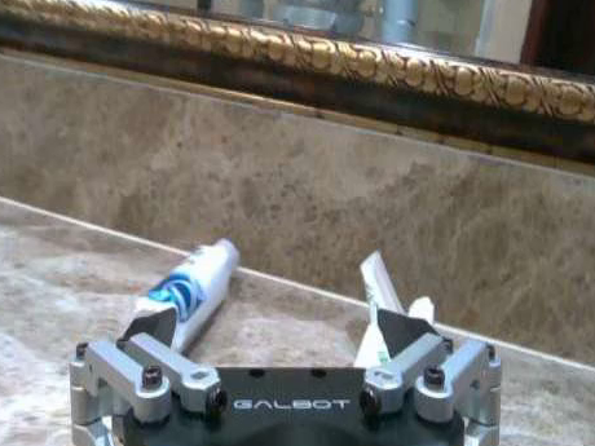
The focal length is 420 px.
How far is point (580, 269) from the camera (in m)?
0.35
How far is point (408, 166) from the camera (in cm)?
36.7
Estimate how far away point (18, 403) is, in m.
0.24
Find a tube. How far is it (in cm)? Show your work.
Position in the image: (185, 296)
Edges: (173, 269), (217, 309)
Apparent size = √((217 - 173)² + (309 - 269)²) = 59 px
Real size ≈ 4.4 cm
Depth = focal length · real size / apparent size = 420 · 4.4 / 59 = 31.3 cm
